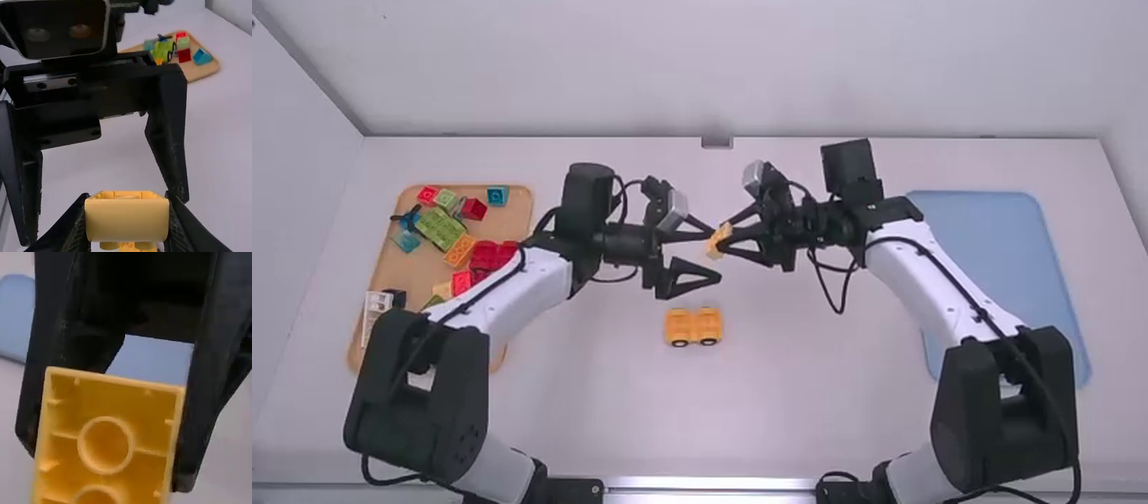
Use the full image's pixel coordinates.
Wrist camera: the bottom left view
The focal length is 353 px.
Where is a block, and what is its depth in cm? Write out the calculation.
Position in the image: (100, 480)
Edges: (33, 471), (170, 492)
Size in the image = sqrt((170 - 33)**2 + (492 - 471)**2) = 139 px
Actual size ~ 3.1 cm
Depth = focal length * actual size / size in the image = 353 * 3.1 / 139 = 7.9 cm
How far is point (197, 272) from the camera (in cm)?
12.3
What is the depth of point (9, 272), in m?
0.707
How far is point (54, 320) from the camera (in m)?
0.086
